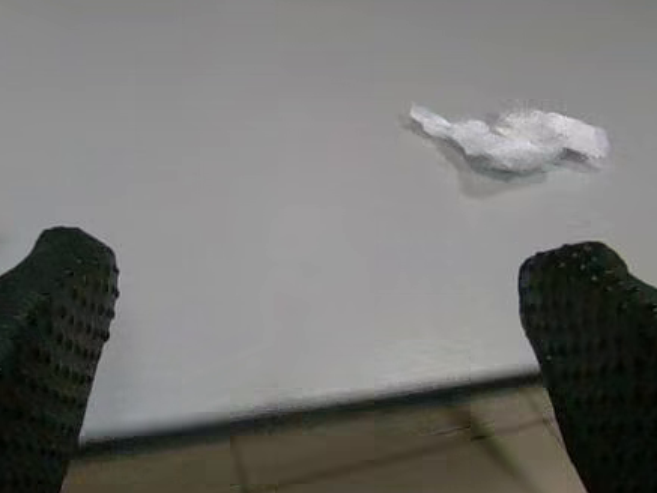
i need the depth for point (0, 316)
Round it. 7cm
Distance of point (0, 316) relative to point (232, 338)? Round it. 16cm
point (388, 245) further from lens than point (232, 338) yep
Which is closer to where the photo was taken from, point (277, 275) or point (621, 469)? point (621, 469)
